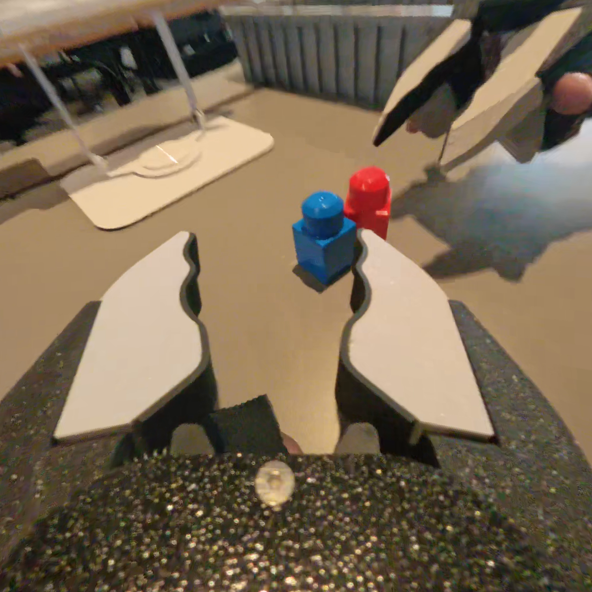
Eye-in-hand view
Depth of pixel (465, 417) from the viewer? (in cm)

6.9 centimetres

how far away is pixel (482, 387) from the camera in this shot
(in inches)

2.9 inches

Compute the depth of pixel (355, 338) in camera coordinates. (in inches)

3.4 inches

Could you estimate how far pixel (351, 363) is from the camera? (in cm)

7.9 centimetres

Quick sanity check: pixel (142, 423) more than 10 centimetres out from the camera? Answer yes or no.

no

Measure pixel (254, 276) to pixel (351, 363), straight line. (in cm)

17.6 centimetres

